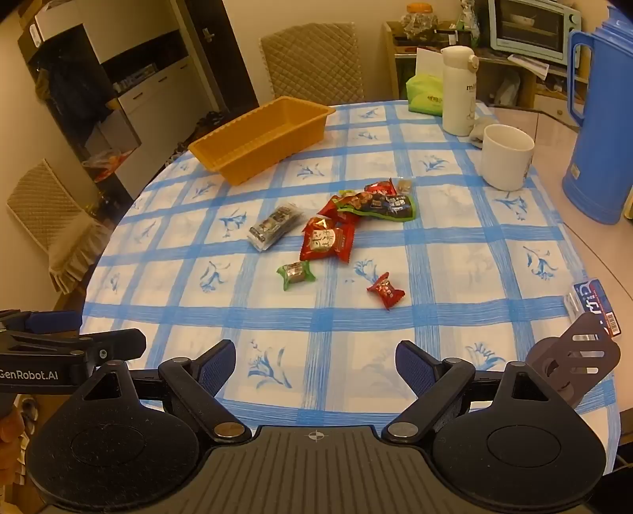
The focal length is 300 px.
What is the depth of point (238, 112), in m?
2.88
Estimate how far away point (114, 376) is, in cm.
7.0
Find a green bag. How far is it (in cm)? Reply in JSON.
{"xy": [425, 89], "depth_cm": 53.3}
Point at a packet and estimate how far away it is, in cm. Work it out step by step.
Pixel: (287, 216)
Opposite edges: (251, 243), (297, 207)
Apparent size = √((297 - 251)² + (243 - 207)²) = 58 px
True size ≈ 8.4 cm
Distance = focal length · true size / apparent size = 300 · 8.4 / 58 = 43.4 cm
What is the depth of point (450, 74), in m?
0.41
